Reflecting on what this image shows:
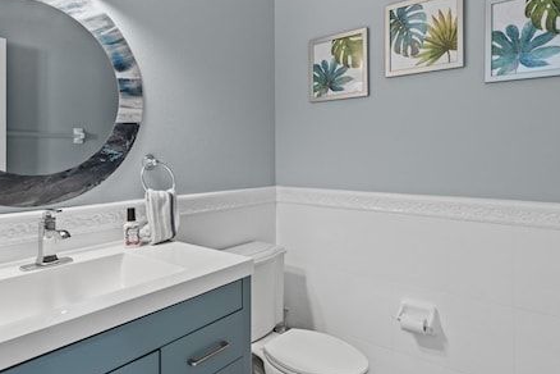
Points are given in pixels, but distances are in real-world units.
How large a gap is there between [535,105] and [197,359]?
1.52 m

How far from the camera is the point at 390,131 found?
1.91m

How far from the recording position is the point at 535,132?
1542 mm

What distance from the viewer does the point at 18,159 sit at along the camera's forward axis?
1249 mm

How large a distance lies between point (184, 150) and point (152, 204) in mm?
377

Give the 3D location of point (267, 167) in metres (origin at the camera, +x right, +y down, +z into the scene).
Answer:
(-0.07, -0.12, 2.29)

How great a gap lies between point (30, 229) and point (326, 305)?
1.48 metres

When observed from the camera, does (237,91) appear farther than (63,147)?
Yes

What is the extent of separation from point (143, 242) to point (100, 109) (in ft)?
1.78

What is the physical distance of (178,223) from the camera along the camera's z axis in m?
1.59

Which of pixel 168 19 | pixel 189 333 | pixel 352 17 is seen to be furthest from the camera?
pixel 352 17

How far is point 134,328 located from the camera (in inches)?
38.2

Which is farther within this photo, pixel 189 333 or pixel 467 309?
pixel 467 309

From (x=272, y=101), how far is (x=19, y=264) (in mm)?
1535

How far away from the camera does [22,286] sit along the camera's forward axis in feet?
3.75

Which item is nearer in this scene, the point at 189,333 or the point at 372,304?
the point at 189,333

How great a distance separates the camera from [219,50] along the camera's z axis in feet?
6.37

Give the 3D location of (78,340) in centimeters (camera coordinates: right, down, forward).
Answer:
(-44, 33, 86)

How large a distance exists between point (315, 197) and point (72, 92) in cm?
131

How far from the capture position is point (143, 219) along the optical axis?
5.21ft

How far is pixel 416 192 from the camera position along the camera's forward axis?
1.85 metres

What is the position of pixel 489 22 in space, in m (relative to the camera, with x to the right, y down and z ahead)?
(0.86, -0.68, 1.59)

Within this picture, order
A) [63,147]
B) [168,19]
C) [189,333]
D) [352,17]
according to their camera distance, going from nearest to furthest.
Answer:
[189,333] < [63,147] < [168,19] < [352,17]
